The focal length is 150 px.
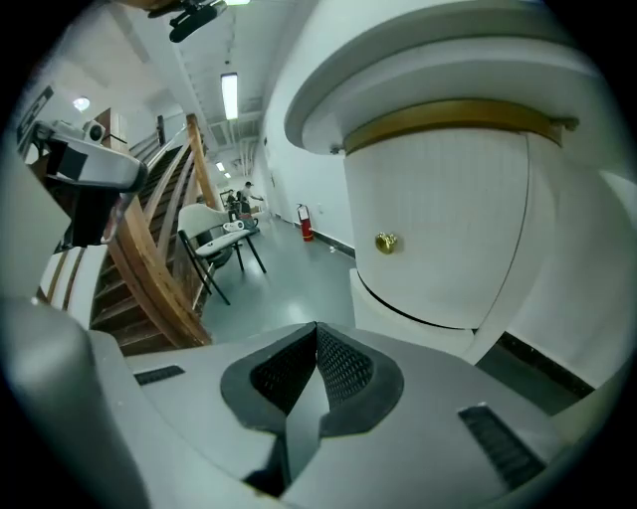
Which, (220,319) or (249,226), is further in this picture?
(249,226)

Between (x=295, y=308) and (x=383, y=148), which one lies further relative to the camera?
(x=295, y=308)

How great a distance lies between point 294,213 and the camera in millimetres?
2460

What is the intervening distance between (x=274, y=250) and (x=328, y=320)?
4.239 feet

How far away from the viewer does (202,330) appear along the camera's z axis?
2.156 feet

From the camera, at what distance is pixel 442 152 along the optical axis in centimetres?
8.8

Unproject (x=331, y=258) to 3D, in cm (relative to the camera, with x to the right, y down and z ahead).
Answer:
(12.4, 5.5, 135.6)

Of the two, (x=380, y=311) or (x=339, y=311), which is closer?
(x=380, y=311)

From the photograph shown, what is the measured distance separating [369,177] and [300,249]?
1574 mm

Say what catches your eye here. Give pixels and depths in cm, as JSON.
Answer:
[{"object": "drawer", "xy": [448, 218], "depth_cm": 10.7}]

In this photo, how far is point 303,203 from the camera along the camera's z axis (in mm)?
1918

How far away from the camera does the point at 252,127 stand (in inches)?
105.78

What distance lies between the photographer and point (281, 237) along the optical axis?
2273 mm

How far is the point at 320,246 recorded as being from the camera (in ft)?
5.466

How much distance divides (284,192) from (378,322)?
2.722 m

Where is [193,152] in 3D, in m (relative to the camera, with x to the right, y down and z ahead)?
(-1.774, -1.432, 1.515)

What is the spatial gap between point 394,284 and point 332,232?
1.304 meters

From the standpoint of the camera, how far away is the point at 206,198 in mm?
1917
